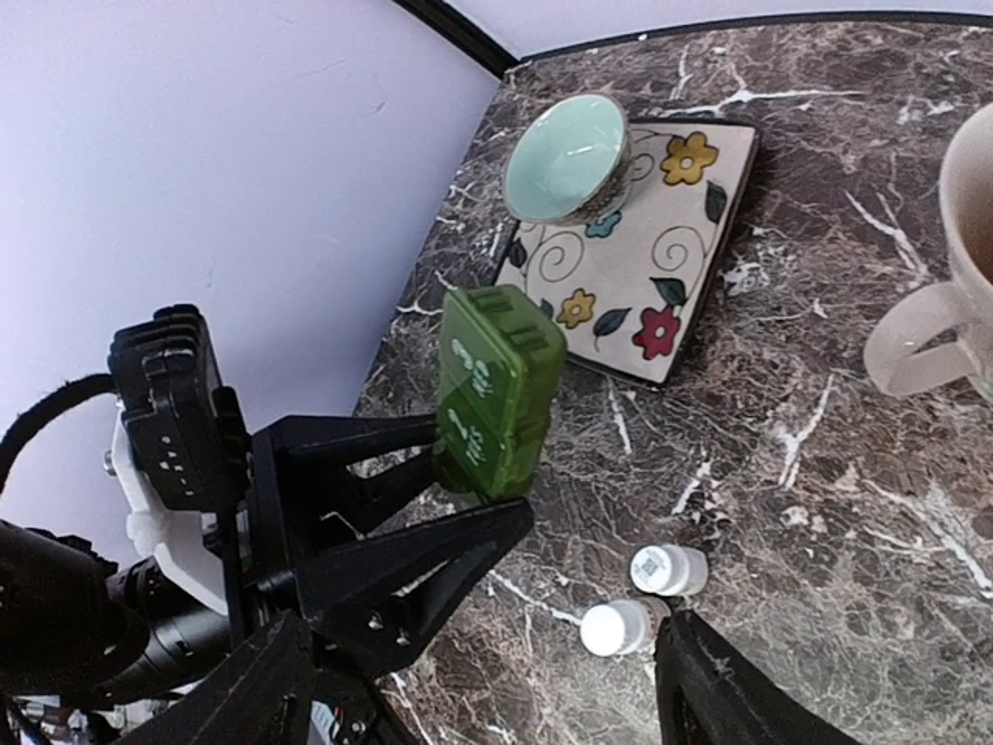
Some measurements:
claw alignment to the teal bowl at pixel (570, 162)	7.0 centimetres right and 6.7 centimetres up.
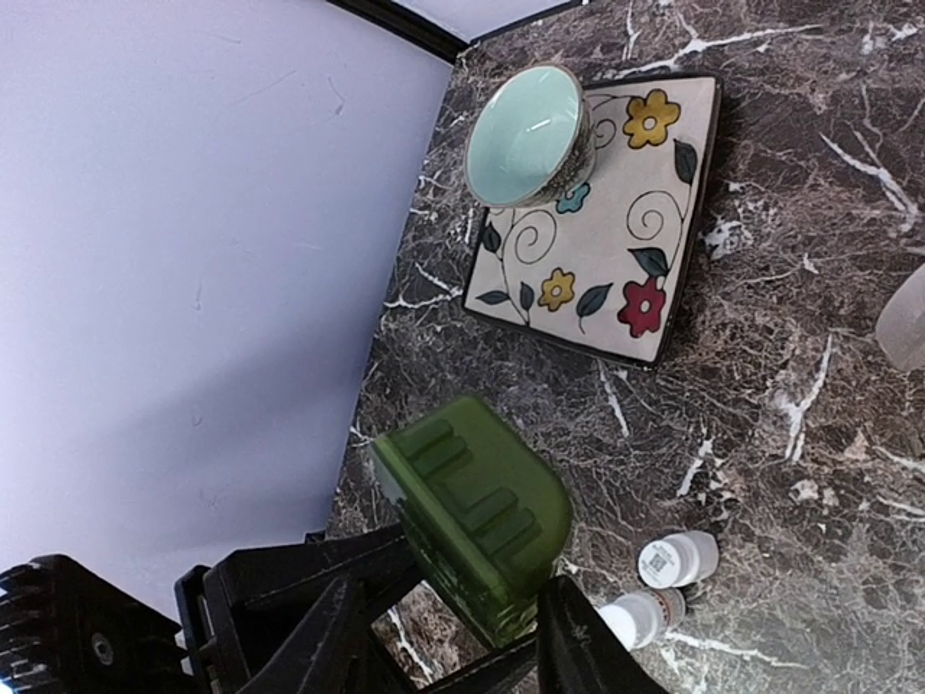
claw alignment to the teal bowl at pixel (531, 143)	6.3 centimetres right and 7.5 centimetres up.
